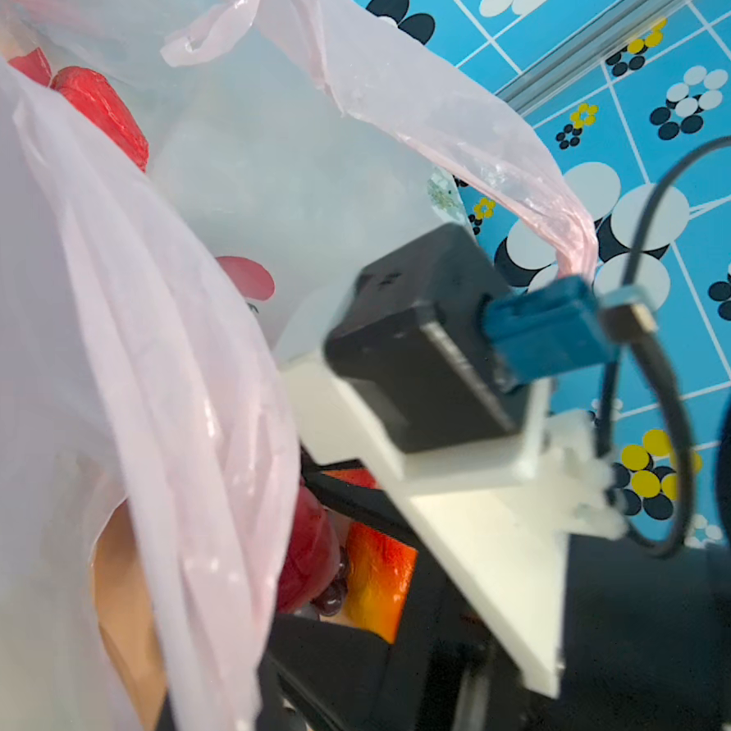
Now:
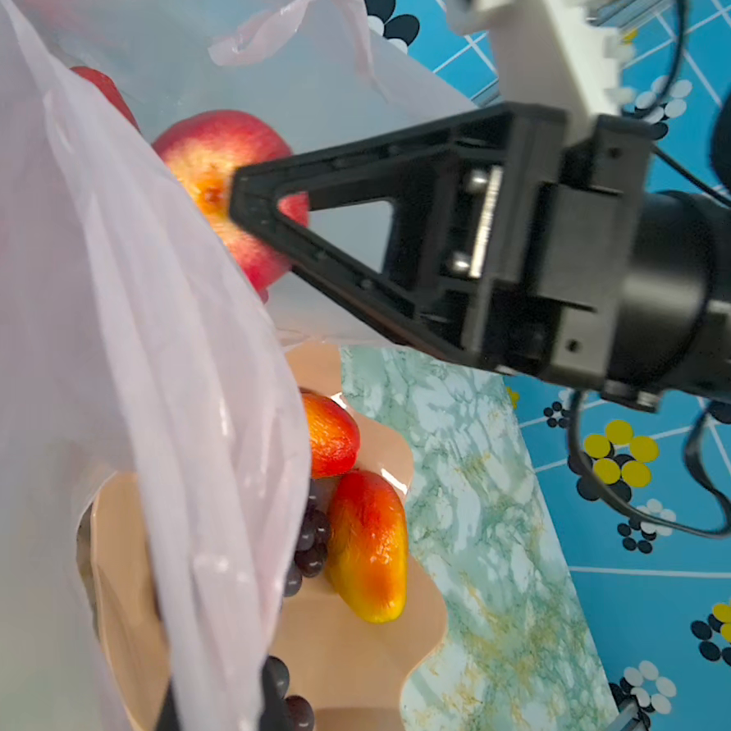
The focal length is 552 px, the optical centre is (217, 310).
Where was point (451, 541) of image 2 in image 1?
hidden
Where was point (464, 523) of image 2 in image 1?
hidden
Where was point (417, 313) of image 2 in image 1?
moved
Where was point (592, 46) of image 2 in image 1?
moved
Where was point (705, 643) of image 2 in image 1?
out of view
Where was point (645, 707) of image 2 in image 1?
out of view
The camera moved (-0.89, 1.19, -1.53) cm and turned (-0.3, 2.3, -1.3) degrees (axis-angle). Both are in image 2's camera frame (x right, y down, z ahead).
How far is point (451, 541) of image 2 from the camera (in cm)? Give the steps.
Match in image 1: hidden, so can't triangulate
Depth by eye ≈ 50.5 cm
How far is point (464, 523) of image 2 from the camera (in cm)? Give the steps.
Match in image 1: hidden, so can't triangulate
Depth by eye ≈ 53.1 cm
